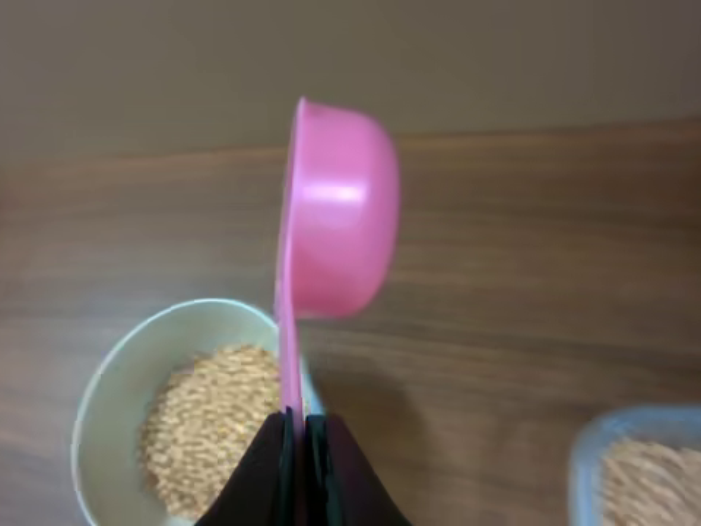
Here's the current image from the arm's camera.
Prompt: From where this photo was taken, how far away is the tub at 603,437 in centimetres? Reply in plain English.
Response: It's roughly 27.1cm from the lens.

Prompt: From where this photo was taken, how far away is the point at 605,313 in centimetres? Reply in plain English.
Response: It's roughly 37.9cm from the lens.

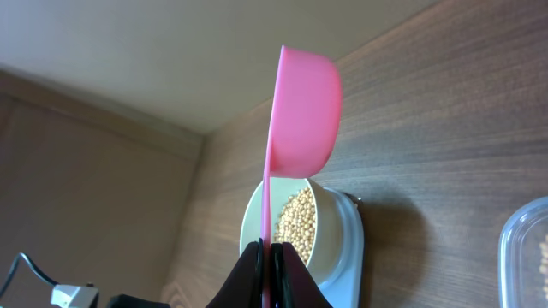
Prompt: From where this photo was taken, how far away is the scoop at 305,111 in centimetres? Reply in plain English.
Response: It's roughly 11.8cm from the lens.

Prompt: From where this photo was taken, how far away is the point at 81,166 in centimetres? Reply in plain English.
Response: It's roughly 91.5cm from the lens.

